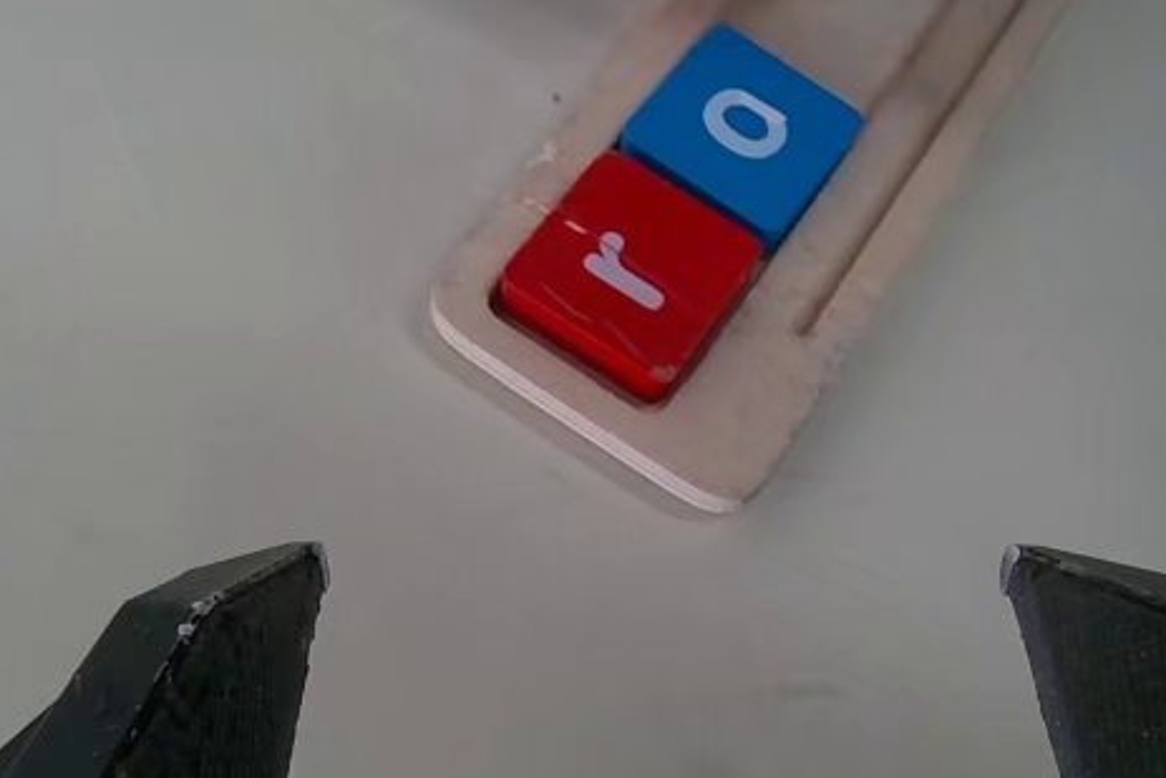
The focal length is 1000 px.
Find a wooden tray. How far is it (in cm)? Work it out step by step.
Position in the image: (915, 6)
Edge pixels: (638, 28), (930, 220)
Apparent span = √((930 - 638)² + (220 - 28)²) = 349 px
Real span ≈ 6.0 cm
Depth = focal length · real span / apparent span = 1000 · 6.0 / 349 = 17.2 cm
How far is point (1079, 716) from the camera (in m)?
0.089
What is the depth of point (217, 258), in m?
0.153
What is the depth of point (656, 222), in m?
0.155
